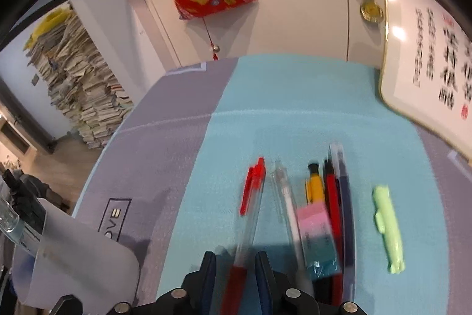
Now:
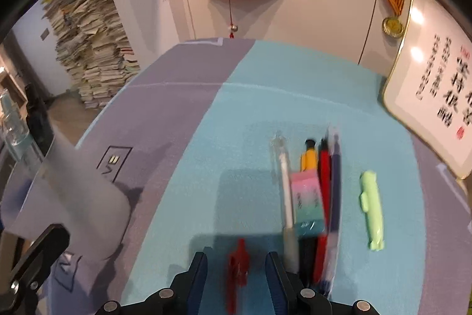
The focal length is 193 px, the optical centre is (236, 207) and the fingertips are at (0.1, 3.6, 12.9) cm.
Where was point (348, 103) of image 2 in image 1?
[346, 109]
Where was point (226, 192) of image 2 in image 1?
[231, 237]
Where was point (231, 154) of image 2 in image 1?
[231, 193]
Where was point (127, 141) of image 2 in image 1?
[125, 192]
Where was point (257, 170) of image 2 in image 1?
[260, 209]
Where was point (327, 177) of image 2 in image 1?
[336, 205]
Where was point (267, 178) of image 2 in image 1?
[272, 217]
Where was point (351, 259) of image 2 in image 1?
[370, 290]
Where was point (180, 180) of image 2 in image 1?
[183, 227]
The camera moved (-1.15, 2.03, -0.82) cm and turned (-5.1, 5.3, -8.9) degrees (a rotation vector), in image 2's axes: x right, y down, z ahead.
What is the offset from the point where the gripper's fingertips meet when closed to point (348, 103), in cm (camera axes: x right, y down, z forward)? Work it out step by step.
In image 1: (346, 109)
Lens distortion: too large to triangulate
Estimated depth ≈ 18.1 cm
Right of the camera ≈ 13.7 cm
Down from the camera ≈ -12.8 cm
From the fingertips = (right, down, depth) - fingertips = (13.7, -12.8, 18.1) - (0.1, 3.6, 12.9) = (13.6, -16.4, 5.2) cm
If I closed now, would that point be between the fingertips? no
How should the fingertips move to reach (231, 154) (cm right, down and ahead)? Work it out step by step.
In image 1: (231, 193)
Lens distortion: too large to triangulate
Estimated depth ≈ 16.0 cm
Right of the camera ≈ -0.4 cm
Down from the camera ≈ -4.6 cm
From the fingertips = (right, down, depth) - fingertips = (-0.4, -4.6, 16.0) - (0.1, 3.6, 12.9) = (-0.5, -8.2, 3.1) cm
If I closed now, would that point be between the fingertips? no
